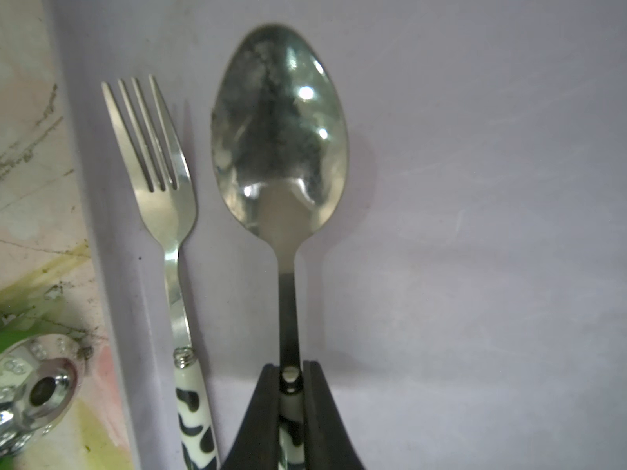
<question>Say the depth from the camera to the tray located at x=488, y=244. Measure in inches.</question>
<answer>4.1 in.</answer>
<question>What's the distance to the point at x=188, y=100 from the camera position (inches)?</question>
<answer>3.7 in.</answer>
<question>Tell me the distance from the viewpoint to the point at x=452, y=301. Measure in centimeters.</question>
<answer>10.9 cm.</answer>
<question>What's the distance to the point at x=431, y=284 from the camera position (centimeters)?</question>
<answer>10.7 cm.</answer>
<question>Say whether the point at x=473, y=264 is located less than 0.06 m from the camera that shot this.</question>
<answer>No.</answer>
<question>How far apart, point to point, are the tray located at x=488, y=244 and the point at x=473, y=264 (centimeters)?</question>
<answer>0.9 cm.</answer>
